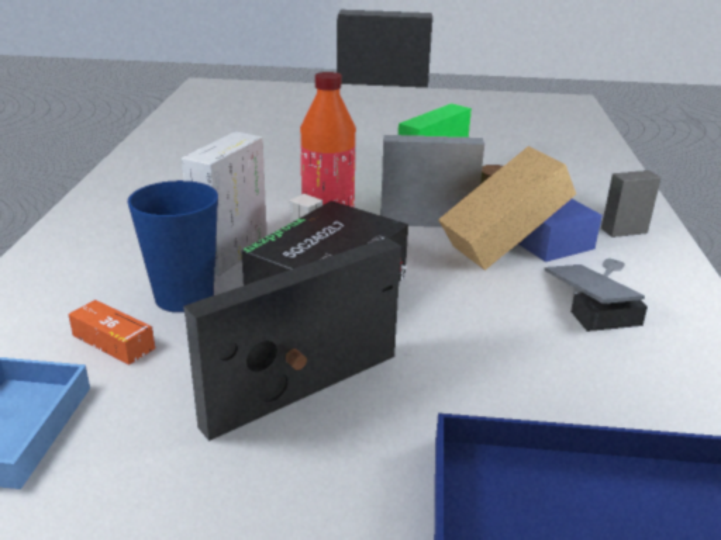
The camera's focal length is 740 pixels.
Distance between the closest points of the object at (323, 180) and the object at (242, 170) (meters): 0.04
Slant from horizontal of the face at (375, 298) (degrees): 89
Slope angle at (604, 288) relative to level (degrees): 15
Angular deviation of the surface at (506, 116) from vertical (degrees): 90
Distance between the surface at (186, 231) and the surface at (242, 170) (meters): 0.14
